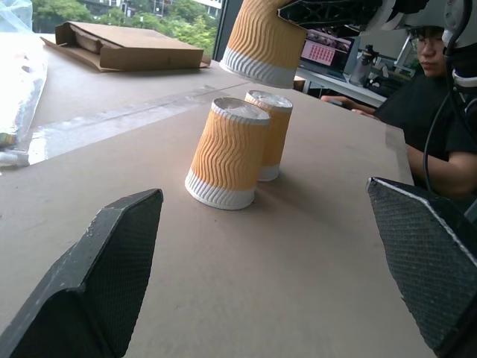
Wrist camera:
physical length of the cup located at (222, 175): 10 centimeters
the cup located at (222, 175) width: 6 centimeters
